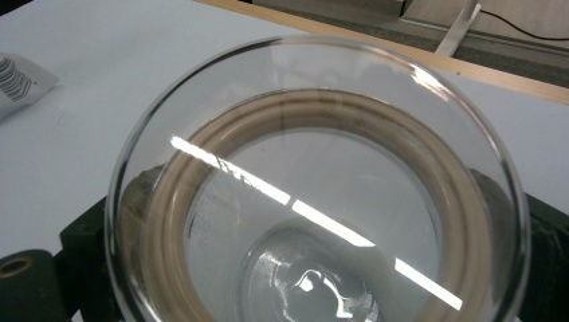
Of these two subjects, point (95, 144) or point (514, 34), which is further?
point (514, 34)

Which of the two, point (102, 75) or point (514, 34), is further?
point (514, 34)

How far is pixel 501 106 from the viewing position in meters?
0.200

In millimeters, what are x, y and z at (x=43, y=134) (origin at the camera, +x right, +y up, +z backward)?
(-186, 20, -224)

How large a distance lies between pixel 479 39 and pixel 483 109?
1365 mm

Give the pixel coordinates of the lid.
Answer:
(316,167)

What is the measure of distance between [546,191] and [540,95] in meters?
0.095

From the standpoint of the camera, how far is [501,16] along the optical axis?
1.339 m

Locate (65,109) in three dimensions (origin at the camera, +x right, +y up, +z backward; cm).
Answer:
(-18.1, 4.2, -23.9)

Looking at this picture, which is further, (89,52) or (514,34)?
(514,34)

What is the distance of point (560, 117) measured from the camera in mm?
191

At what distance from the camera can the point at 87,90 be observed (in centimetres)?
25.2

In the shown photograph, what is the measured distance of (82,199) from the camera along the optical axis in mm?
187

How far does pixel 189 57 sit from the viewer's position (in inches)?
10.52

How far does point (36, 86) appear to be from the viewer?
0.243 meters

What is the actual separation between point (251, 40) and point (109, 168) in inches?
6.52

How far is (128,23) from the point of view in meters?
0.314

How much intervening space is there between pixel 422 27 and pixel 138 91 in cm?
144.2
